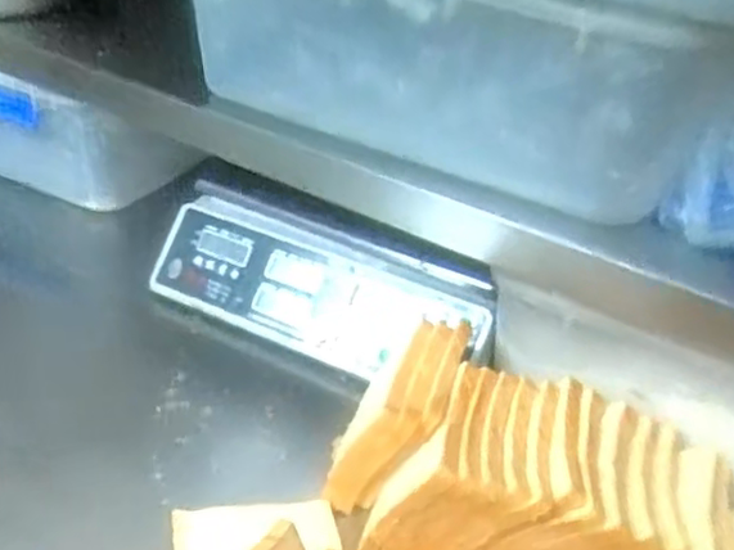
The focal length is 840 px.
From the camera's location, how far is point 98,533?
60.9 centimetres

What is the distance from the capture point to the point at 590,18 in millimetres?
523

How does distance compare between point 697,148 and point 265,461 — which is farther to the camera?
point 265,461

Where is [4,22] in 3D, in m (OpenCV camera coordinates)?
(-0.382, -0.263, 0.897)

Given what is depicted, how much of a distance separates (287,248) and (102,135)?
266 mm

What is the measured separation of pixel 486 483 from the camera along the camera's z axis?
53.2 centimetres

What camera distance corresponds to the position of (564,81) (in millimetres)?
550

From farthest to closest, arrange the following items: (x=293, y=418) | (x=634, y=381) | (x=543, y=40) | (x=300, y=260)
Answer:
(x=300, y=260) → (x=293, y=418) → (x=634, y=381) → (x=543, y=40)

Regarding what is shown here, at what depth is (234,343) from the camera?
2.590 feet

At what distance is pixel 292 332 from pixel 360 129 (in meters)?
0.211

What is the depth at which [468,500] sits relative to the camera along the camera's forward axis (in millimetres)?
538

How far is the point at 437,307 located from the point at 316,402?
0.436ft

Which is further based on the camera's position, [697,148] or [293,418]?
[293,418]

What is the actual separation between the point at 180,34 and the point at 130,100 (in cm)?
8.6

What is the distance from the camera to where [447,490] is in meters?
0.536

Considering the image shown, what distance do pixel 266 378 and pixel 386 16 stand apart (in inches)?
12.90

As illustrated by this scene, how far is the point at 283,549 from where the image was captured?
0.479 metres

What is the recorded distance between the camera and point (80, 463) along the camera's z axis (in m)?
0.659

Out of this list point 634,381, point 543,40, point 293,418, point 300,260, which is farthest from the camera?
point 300,260

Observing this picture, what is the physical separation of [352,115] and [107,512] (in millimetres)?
362

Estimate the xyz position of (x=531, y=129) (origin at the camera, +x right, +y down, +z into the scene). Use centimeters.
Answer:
(10.9, -9.6, 58.2)

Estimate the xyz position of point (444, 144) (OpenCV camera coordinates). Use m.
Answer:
(0.055, -0.093, 0.625)

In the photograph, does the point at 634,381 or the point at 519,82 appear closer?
the point at 519,82
